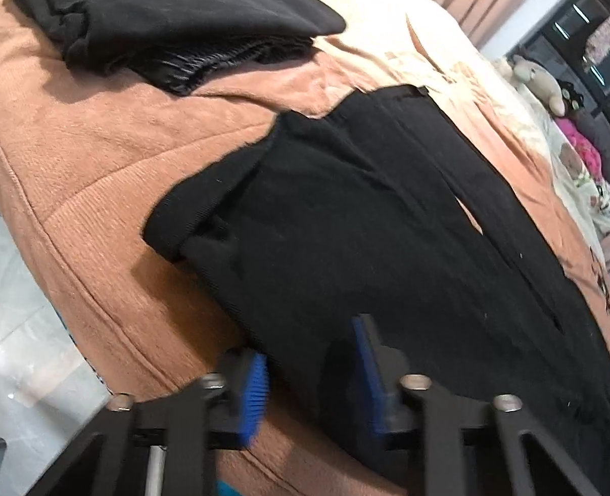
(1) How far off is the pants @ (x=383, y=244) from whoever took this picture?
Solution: 0.16 m.
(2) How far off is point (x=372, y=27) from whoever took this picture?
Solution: 0.44 m.
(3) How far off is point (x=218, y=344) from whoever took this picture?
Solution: 0.11 m.
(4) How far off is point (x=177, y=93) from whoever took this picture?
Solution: 0.15 m.
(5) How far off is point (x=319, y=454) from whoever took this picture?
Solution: 0.10 m.
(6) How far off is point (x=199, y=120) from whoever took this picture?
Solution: 0.16 m.
